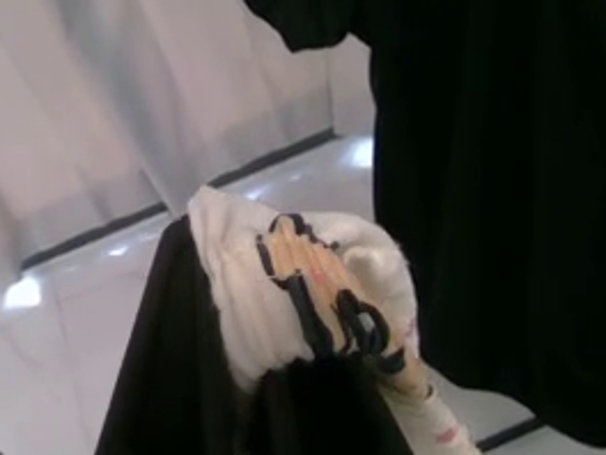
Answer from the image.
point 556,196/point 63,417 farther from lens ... Point 63,417.
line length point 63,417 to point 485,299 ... 94 centimeters.
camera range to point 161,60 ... 133 centimeters.
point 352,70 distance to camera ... 144 centimeters.
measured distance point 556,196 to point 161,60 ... 98 centimeters.
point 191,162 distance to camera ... 149 centimeters.
